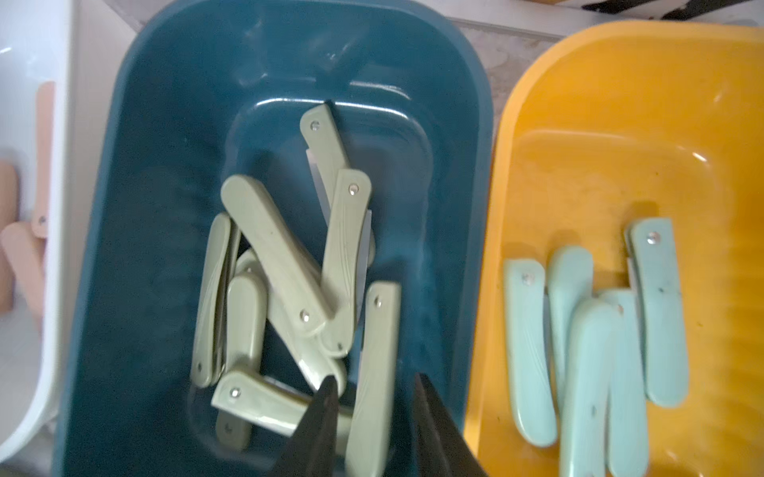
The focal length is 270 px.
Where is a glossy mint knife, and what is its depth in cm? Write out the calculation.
Location: (248, 202)
Edge pixels: (233, 175), (321, 330)
Span in the image = sqrt((321 - 233)^2 + (330 - 175)^2) = 178 px
Actual span ≈ 9.5 cm
Depth = focal length * actual span / span in the image = 270 * 9.5 / 178 = 14.4 cm
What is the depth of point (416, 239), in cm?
16.4
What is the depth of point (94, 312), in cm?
11.9
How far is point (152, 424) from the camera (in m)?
0.15
